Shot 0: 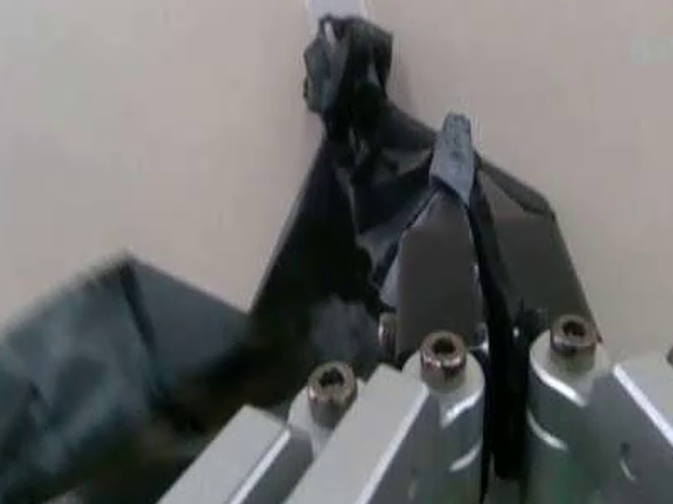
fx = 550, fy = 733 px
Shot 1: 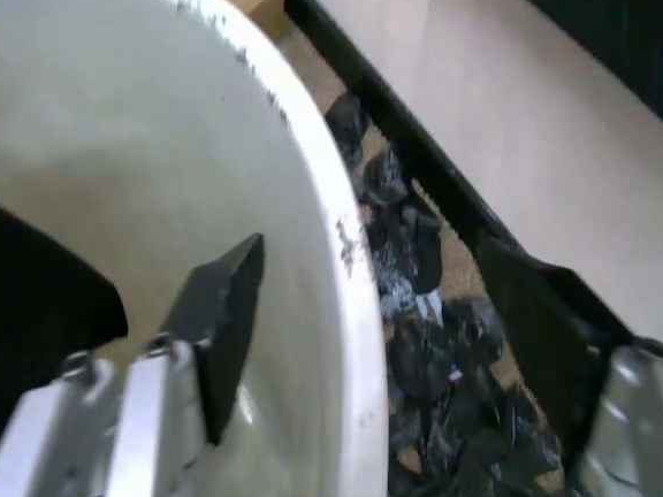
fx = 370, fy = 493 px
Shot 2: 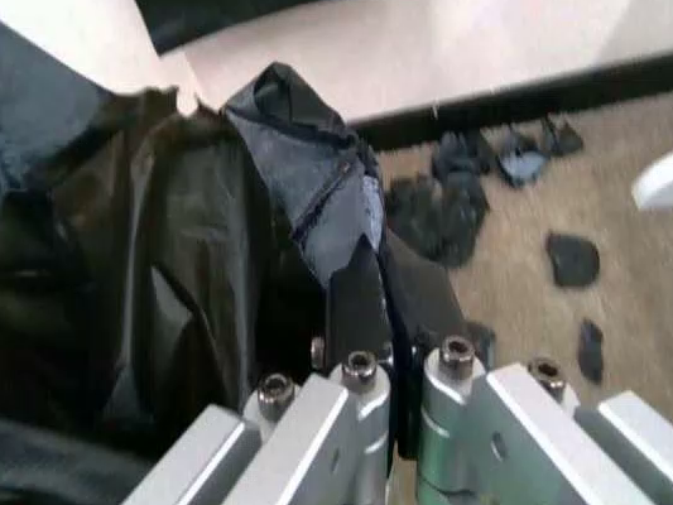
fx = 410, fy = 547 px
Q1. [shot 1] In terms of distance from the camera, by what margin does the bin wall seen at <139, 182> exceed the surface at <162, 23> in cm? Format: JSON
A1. {"result_cm": 5.0}

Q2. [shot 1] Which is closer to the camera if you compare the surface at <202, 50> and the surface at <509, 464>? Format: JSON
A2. {"result": "surface at <202, 50>"}

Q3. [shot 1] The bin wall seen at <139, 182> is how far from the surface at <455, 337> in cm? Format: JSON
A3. {"result_cm": 31.6}

